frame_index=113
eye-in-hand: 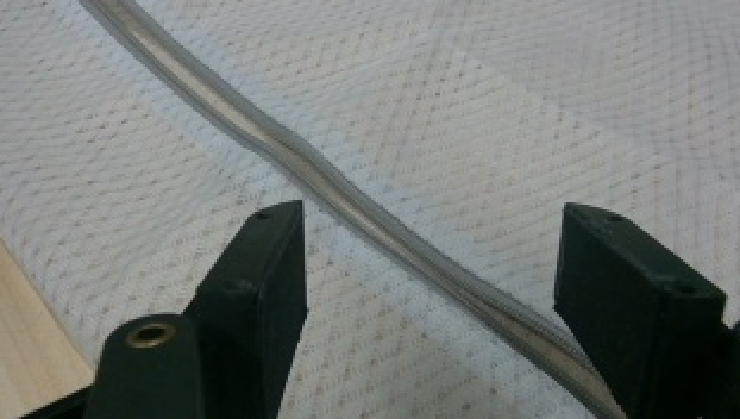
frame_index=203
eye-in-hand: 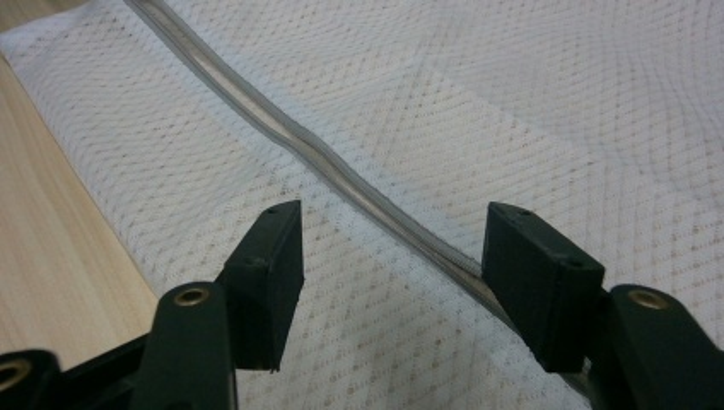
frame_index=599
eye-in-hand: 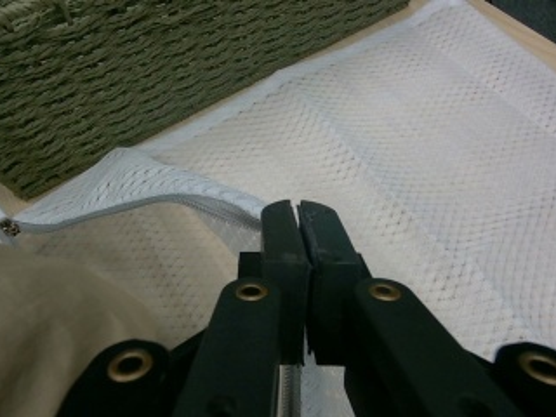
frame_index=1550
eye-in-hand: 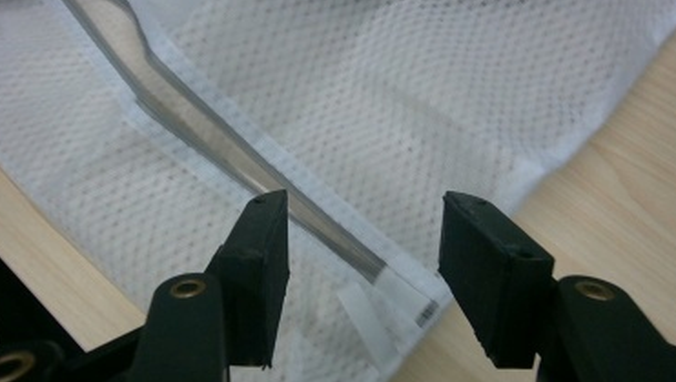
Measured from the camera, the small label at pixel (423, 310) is 190 millimetres away.
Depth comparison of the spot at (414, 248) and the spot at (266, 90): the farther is the spot at (266, 90).
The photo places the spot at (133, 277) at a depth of 191 millimetres.
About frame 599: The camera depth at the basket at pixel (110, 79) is 226 millimetres.
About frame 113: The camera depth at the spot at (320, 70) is 201 millimetres.
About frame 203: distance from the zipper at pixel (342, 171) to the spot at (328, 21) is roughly 112 millimetres
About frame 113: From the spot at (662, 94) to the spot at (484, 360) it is 121 millimetres.
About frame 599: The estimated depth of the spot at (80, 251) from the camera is 235 millimetres.
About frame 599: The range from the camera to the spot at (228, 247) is 237 millimetres.
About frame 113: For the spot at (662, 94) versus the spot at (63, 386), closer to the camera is the spot at (63, 386).
